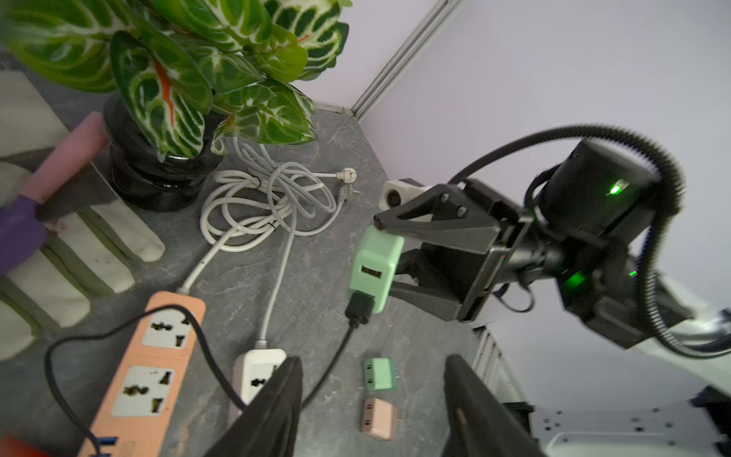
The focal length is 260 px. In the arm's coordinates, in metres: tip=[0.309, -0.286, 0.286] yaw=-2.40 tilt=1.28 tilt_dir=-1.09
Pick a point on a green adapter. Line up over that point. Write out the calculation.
Green adapter: at (378, 253)
Going straight down, the gripper lands at: (190, 427)
Gap right in the image ~ 0.009 m
Gap up in the image ~ 0.054 m
Image right, in the arm's axes = (cos(yaw), sin(yaw)) = (cos(-2.40), sin(-2.40)) = (-0.737, -0.675)
Image up, in the arm's axes = (-sin(yaw), cos(yaw)) = (0.675, -0.737)
Move = gap right * image right + gap up * image up = 0.009 * (-0.737, -0.675) + 0.054 * (0.675, -0.737) = (0.030, -0.046) m
Goal = tip + move = (0.309, -0.286) + (0.030, -0.046) = (0.339, -0.332) m
Length of the move = sqrt(0.030**2 + (-0.046)**2) = 0.055 m
Lined up to begin with (within 0.02 m)? 0.055 >= 0.02, so no
